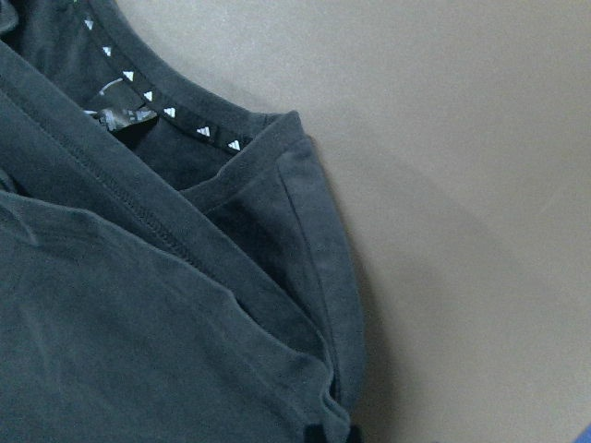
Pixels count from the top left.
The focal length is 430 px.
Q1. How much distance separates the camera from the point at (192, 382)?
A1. roughly 20.1cm

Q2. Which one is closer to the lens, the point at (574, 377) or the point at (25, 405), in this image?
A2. the point at (574, 377)

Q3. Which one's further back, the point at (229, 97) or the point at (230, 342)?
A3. the point at (229, 97)

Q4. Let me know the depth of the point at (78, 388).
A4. roughly 21.7cm

